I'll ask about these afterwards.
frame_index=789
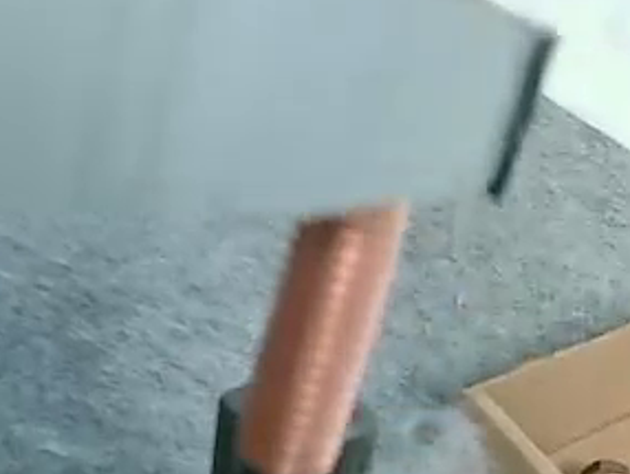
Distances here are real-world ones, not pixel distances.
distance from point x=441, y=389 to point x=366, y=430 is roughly 21.4cm
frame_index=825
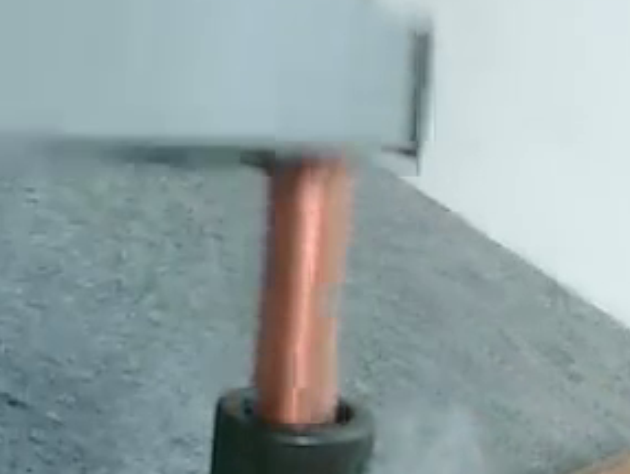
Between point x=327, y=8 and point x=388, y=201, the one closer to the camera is point x=327, y=8.
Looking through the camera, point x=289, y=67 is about 8.7cm away.
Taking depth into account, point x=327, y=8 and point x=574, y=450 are 34.7cm apart.
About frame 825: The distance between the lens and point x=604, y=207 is 50.8cm.
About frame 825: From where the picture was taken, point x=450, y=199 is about 57.4cm away.
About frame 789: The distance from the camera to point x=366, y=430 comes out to 11.0cm.
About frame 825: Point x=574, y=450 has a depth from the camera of 40.5cm.
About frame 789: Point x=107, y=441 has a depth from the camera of 26.8cm.
